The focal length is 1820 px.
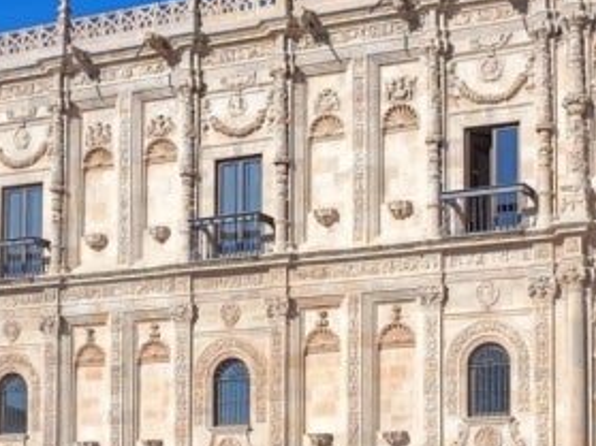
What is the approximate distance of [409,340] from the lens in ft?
138

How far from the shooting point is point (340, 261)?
42.8 meters

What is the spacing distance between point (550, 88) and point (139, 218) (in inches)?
447

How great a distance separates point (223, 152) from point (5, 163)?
22.3 feet

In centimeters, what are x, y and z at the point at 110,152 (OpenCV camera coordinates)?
(-485, -182, 4690)

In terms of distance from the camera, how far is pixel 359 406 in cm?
4207

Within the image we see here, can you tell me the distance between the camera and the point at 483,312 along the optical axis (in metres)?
40.9

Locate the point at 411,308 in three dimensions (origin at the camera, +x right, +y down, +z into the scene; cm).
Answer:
(260, 196, 4193)

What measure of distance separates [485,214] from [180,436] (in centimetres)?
940

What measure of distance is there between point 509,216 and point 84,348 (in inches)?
472

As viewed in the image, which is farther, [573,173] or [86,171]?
[86,171]

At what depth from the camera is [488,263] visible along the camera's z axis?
4103 cm

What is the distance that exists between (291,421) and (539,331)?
659cm

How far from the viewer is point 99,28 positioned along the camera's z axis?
155ft

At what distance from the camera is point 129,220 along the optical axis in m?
46.0

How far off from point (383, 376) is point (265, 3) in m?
9.75

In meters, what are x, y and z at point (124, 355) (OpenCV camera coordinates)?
(-4.33, 3.32, 45.49)

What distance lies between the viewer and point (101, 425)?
45.9 m

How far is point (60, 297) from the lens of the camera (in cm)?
4664
